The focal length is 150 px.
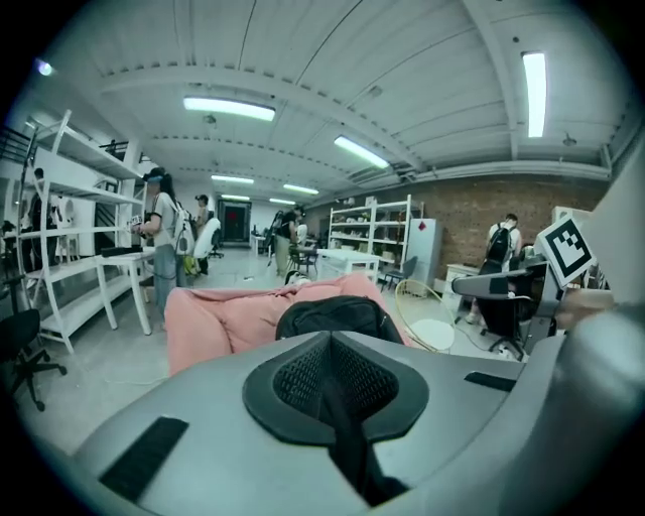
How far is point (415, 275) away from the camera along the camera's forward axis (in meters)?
2.745

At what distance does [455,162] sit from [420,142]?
3.559 feet

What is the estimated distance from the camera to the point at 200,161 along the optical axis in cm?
313.2

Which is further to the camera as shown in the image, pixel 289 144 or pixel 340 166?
pixel 340 166

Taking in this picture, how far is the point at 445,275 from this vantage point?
8.900 feet

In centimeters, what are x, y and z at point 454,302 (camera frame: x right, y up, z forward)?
(220.7, -79.2, 213.1)

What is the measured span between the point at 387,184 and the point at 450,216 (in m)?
1.927

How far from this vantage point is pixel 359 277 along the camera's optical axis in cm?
56.4

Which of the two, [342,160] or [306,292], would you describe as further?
[342,160]

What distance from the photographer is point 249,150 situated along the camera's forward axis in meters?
2.945

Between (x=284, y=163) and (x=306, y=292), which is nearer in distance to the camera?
(x=306, y=292)

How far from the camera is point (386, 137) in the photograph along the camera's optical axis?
7.053 feet

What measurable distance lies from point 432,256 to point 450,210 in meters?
1.119

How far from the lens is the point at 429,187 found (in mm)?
2929

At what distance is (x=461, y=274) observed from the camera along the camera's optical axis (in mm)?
2040

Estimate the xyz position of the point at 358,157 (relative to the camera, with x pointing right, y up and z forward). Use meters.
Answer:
(0.740, 2.317, 3.142)

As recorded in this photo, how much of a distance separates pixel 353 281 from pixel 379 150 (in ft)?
10.827

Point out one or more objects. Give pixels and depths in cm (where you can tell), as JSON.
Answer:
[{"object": "cushion", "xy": [217, 317], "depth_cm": 30.4}, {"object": "black strap", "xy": [348, 444]}]
